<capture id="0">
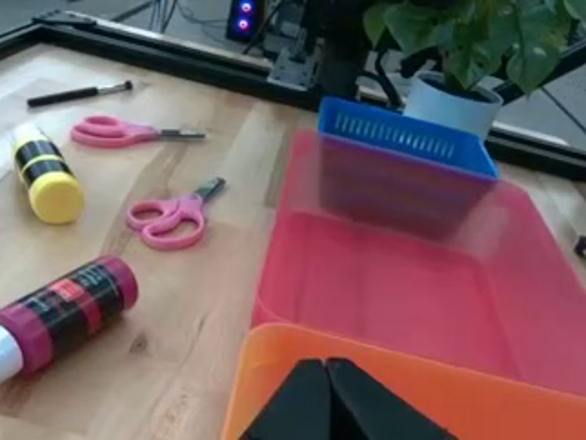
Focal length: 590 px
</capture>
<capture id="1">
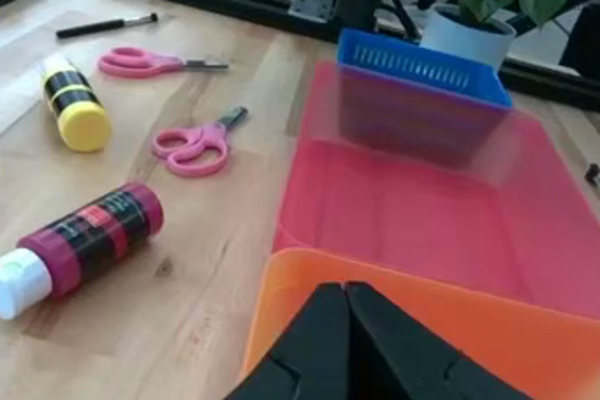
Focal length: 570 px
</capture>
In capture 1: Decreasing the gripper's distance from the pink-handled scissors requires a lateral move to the left.
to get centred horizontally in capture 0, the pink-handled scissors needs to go right.
